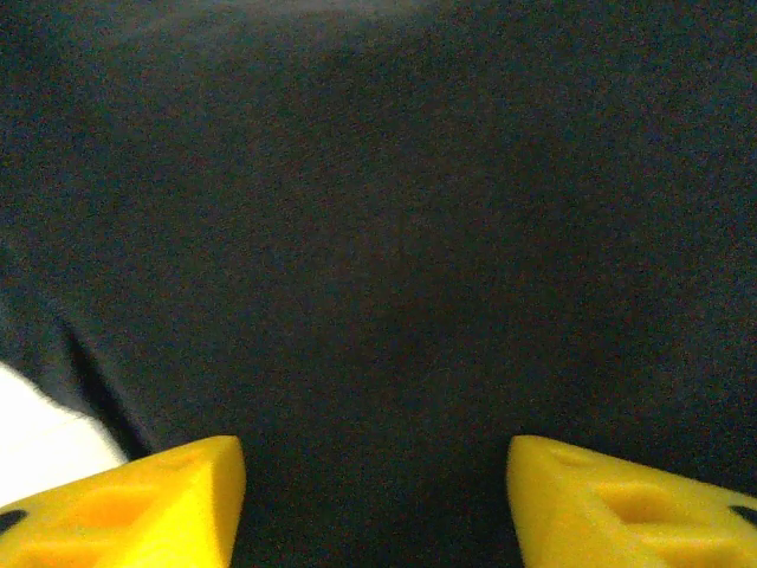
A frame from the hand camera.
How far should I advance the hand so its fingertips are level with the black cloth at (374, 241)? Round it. approx. 3 cm
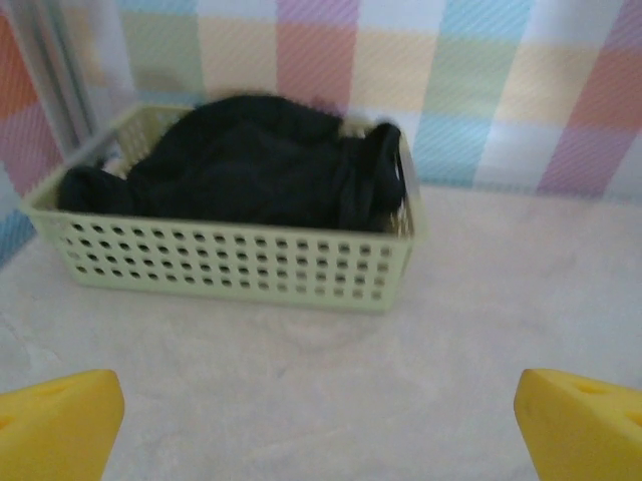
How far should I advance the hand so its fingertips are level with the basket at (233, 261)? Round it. approx. 20 cm
